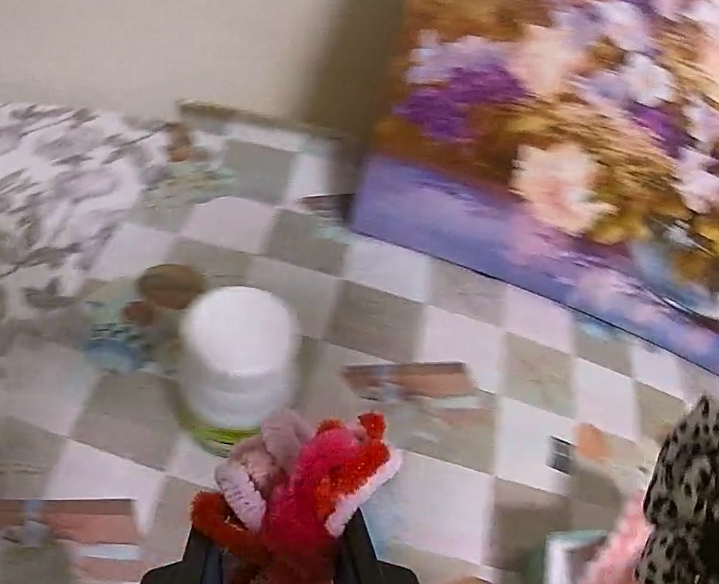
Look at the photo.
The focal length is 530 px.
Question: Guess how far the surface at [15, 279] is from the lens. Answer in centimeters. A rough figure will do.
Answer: 34 centimeters

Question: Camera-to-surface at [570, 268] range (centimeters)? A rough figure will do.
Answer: 43 centimeters

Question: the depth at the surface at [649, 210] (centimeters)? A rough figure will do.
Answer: 39 centimeters

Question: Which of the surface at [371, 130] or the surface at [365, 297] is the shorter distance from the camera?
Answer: the surface at [365, 297]

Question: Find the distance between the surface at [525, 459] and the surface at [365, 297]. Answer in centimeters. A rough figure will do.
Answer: 17 centimeters

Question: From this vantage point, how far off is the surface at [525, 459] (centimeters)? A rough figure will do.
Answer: 34 centimeters

